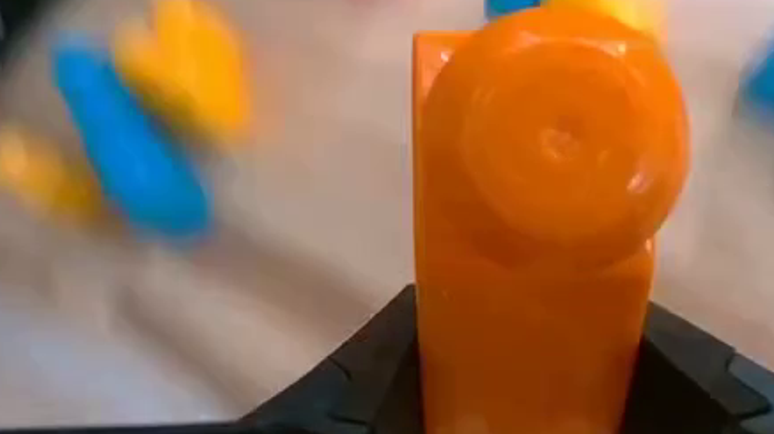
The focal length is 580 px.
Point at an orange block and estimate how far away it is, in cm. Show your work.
Location: (548, 103)
Endpoints: (415, 229), (656, 229)
Size in the image = 656 - 415 = 241 px
Real size ≈ 3.0 cm
Depth = focal length · real size / size in the image = 580 · 3.0 / 241 = 7.2 cm
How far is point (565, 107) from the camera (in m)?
0.066
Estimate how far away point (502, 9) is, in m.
0.331
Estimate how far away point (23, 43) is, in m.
0.443
